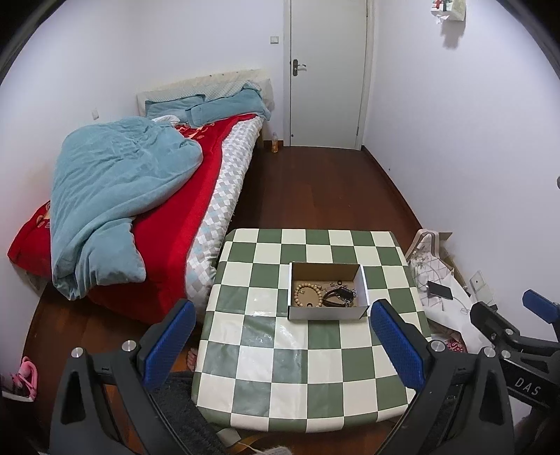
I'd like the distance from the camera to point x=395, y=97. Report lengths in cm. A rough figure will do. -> Approximately 133 cm.
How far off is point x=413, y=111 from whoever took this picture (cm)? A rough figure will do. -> The depth is 113 cm.
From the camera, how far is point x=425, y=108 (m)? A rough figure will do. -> Approximately 0.99 m.
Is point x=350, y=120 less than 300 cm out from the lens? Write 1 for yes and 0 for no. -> 1
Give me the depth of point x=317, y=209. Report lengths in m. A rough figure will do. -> It's about 1.47 m away.
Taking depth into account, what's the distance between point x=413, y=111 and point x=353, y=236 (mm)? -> Looks like 1247 mm.
